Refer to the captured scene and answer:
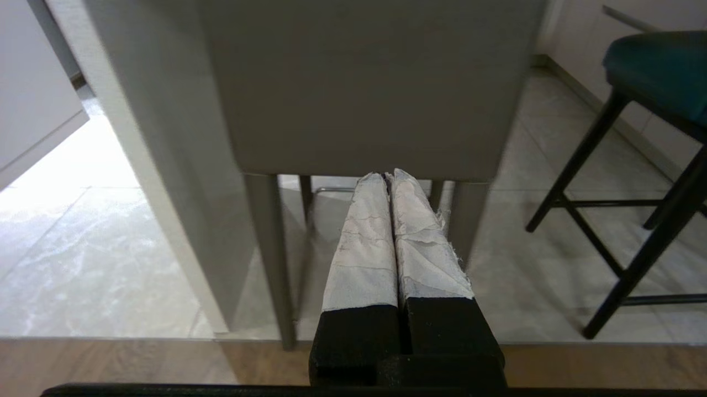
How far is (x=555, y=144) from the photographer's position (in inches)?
63.64

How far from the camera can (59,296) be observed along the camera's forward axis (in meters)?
1.01

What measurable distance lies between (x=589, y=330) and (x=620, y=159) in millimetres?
966

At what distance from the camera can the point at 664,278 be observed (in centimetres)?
105.5

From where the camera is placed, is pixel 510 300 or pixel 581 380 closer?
pixel 581 380

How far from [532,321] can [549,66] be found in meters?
1.90

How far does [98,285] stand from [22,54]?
1122 millimetres

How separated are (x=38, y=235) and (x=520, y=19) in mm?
1510

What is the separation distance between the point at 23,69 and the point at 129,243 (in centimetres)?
96.7

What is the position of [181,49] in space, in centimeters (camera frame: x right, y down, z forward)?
(-31.5, -27.9, 65.3)

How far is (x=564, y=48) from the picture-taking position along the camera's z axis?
2056 mm

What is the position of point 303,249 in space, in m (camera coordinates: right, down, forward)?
(-0.161, 0.148, 1.145)

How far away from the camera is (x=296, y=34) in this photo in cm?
39.7

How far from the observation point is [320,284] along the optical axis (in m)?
1.04

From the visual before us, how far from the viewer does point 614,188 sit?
1373mm

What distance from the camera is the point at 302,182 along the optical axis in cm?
109.3

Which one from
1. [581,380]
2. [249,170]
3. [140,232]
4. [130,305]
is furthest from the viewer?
[140,232]

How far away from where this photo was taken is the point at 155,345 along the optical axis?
2.951 feet

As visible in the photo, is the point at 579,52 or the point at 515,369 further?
the point at 579,52

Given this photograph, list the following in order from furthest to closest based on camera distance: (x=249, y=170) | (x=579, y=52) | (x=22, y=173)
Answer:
1. (x=579, y=52)
2. (x=22, y=173)
3. (x=249, y=170)

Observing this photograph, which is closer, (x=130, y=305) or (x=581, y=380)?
(x=581, y=380)

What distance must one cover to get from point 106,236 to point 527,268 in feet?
4.44

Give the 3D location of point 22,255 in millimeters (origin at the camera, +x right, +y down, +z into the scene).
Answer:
(-1048, 166, 1128)
